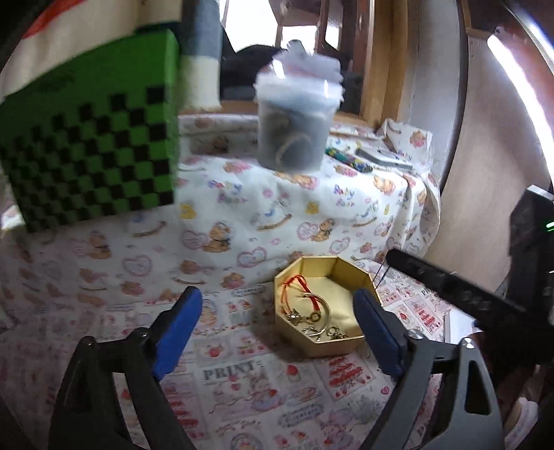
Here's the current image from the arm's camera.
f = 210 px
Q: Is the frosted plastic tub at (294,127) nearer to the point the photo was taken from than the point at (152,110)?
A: Nope
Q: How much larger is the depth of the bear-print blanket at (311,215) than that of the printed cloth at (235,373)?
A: The depth gap between the printed cloth at (235,373) and the farther bear-print blanket at (311,215) is 6.6 centimetres.
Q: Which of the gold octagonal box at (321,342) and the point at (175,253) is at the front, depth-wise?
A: Of the two, the gold octagonal box at (321,342) and the point at (175,253), the one nearest the camera is the gold octagonal box at (321,342).
